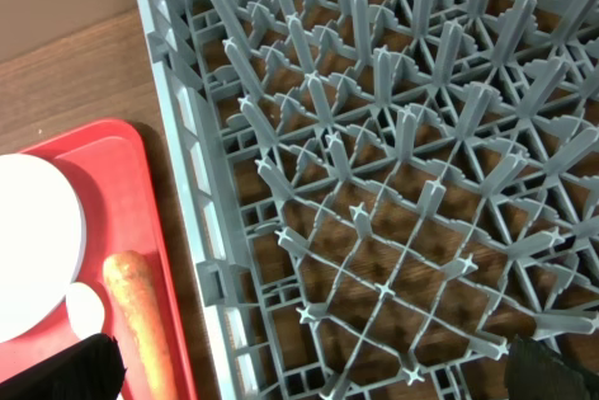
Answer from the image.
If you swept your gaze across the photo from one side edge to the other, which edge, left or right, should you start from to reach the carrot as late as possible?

Right

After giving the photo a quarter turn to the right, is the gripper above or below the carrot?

Below

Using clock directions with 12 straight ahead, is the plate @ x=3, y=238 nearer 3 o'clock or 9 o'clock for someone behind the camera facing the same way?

9 o'clock

